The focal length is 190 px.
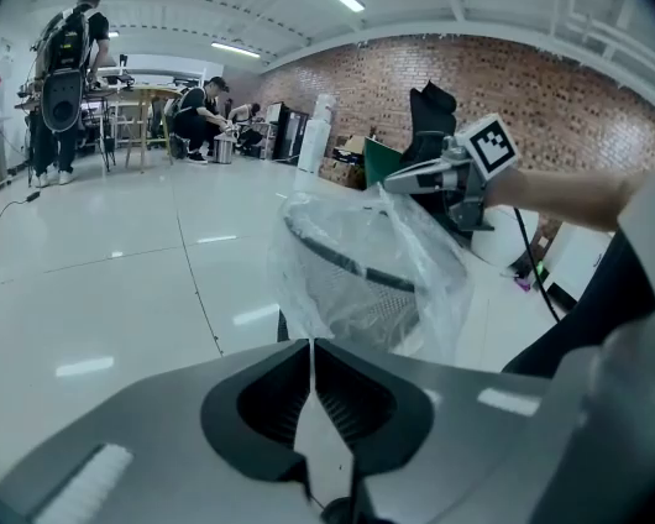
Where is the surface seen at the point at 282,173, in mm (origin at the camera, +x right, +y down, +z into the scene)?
(-546, -1089, 2107)

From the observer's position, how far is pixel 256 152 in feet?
10.618

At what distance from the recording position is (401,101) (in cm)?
189.2

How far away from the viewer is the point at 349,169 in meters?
2.274

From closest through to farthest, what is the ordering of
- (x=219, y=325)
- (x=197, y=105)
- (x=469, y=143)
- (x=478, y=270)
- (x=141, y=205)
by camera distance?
(x=469, y=143) < (x=219, y=325) < (x=141, y=205) < (x=478, y=270) < (x=197, y=105)

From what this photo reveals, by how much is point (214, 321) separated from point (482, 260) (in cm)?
170.5

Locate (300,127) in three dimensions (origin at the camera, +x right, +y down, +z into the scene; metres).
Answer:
(-0.458, -2.469, 2.936)

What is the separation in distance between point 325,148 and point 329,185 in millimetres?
1282

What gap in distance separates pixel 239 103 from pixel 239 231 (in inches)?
227.67

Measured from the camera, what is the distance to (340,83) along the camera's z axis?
235.0 centimetres

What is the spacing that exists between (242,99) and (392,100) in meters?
4.460

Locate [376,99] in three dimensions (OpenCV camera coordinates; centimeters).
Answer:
(73.6, -229.1, 209.3)

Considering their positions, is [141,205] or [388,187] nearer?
[388,187]

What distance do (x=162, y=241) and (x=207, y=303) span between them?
32.7 centimetres

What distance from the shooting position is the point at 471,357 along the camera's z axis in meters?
0.427

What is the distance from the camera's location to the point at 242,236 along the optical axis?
2.090 feet

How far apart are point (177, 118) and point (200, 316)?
2498 millimetres

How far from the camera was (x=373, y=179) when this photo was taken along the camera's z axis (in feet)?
6.128

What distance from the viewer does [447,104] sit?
3.348 ft

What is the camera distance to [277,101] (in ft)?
11.485

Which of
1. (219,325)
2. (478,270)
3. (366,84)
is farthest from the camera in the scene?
(366,84)

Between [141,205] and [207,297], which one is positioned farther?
[141,205]

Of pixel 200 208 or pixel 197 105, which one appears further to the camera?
pixel 197 105
